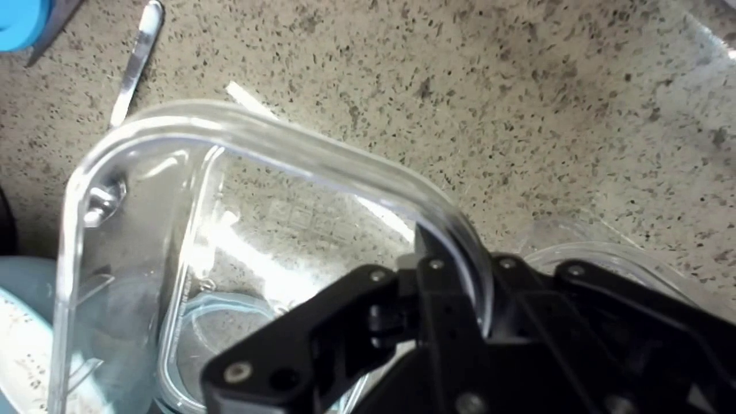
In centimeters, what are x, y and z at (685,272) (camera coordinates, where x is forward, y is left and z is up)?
(24.8, -18.5, -3.7)

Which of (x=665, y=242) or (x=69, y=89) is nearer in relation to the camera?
(x=665, y=242)

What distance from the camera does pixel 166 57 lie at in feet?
0.950

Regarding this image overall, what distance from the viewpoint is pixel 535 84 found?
23.6cm

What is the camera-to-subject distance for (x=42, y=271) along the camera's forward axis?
1.046 feet

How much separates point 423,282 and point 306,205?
194 millimetres

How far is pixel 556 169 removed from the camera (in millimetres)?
248

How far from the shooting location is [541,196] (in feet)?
0.838

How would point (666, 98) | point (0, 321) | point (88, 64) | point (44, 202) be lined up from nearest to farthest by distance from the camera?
point (666, 98), point (0, 321), point (88, 64), point (44, 202)

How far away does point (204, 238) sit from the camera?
1.086 ft

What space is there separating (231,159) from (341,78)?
4.03 inches

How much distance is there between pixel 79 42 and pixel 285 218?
19.4 centimetres

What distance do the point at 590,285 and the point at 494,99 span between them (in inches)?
6.04

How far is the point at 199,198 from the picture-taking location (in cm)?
31.6

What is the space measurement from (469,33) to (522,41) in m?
0.029

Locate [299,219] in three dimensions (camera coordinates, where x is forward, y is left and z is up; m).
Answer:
(0.306, 0.052, -0.008)

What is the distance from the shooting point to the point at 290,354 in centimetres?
9.1

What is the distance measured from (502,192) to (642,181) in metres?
0.075

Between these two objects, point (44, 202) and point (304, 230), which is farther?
point (44, 202)

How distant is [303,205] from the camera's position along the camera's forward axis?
0.986 feet

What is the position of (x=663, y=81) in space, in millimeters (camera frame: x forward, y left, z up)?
(219, -152, 66)

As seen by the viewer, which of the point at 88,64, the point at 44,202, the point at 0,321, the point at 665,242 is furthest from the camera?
the point at 44,202

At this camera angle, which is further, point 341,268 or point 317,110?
point 341,268
